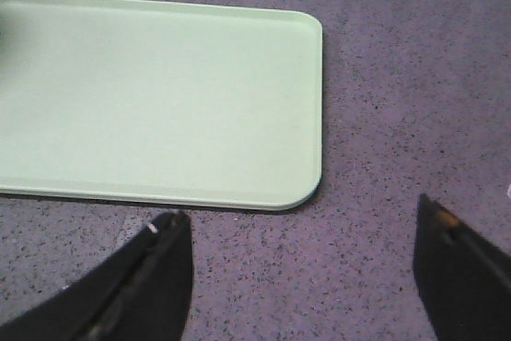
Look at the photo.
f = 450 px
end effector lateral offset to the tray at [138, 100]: Left: 5.4 inches.
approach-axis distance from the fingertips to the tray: 10.9 inches.
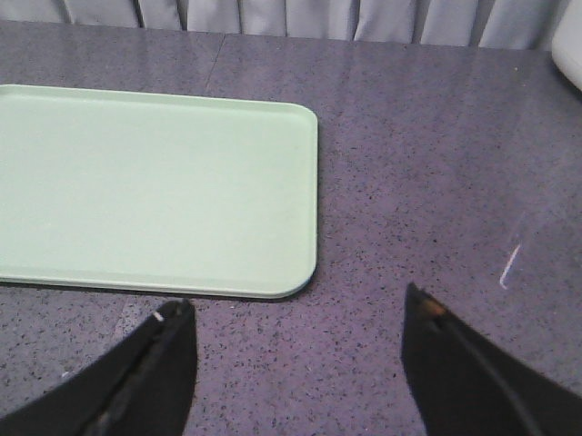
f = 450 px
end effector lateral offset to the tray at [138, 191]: Left: 5.4 inches.
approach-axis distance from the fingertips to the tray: 10.9 inches.
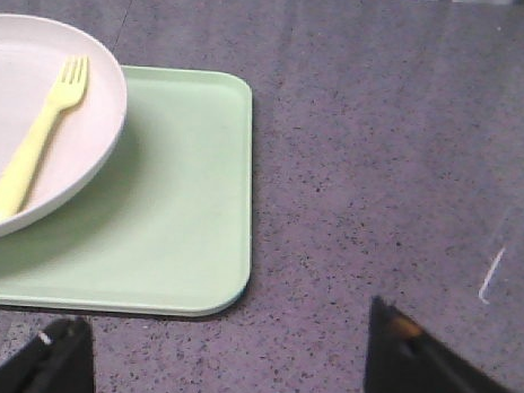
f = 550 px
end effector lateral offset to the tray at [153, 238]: Left: 1.8 inches.
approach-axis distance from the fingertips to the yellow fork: 10.0 inches.
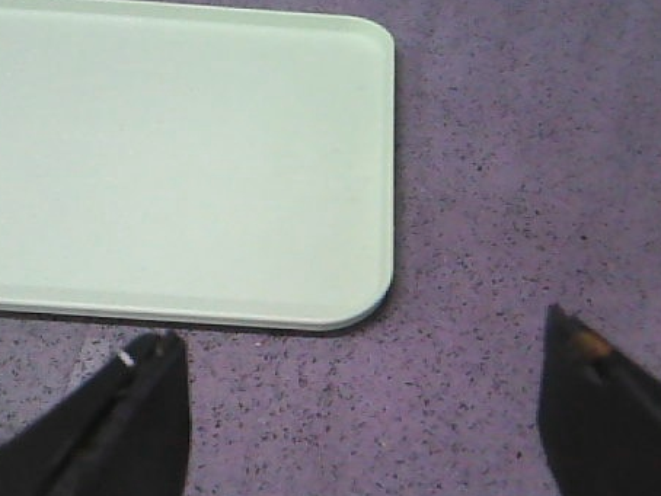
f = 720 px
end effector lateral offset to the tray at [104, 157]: Left: 5.4 inches.
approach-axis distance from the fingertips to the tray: 10.9 inches.
